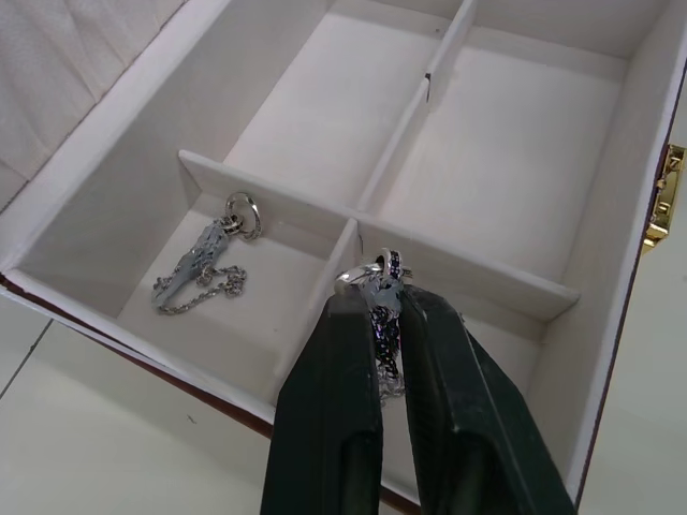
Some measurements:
* **lens-to-point at (483, 332) distance:** 6.3 in
* **the point at (422, 150)–the point at (624, 223) distance:** 3.6 in
* **the point at (590, 357) z-depth:** 4.6 in
* **estimated depth of the point at (532, 241):** 6.9 in
